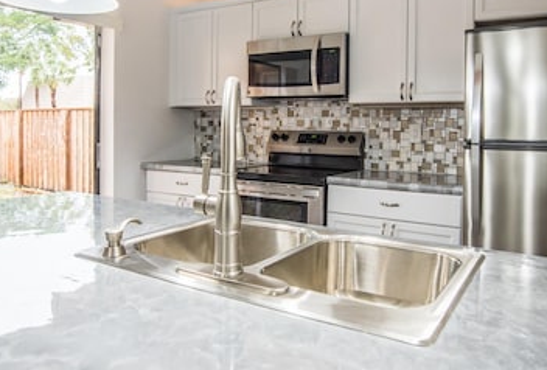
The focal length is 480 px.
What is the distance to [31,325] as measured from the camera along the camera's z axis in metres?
0.77

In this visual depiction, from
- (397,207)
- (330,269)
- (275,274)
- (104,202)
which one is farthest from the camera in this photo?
(397,207)

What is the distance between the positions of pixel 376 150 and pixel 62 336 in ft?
9.48

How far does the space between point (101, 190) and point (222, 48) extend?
1426 millimetres

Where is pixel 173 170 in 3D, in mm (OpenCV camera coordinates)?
(-761, -116, 3716)

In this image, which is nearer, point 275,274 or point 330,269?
point 275,274

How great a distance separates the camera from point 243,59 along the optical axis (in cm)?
361

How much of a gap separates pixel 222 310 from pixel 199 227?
0.71m

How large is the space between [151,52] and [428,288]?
10.6ft

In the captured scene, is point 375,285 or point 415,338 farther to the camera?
point 375,285

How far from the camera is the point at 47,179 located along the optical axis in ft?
11.8

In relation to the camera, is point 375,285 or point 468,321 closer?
point 468,321

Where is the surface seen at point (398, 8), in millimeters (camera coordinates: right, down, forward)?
(775, -1090, 2934)

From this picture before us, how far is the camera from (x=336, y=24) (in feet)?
10.4

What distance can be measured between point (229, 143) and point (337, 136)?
2491 millimetres

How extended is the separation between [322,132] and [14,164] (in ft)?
6.97

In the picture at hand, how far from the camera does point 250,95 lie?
3.48m

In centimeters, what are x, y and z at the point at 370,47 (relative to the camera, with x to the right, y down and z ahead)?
(62, -88, 305)

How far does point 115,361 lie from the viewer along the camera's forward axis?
0.65 meters

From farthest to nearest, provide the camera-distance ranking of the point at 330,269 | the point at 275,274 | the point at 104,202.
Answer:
the point at 104,202, the point at 330,269, the point at 275,274

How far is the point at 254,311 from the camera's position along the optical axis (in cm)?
83

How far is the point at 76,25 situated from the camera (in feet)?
11.4

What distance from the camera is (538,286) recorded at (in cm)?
96
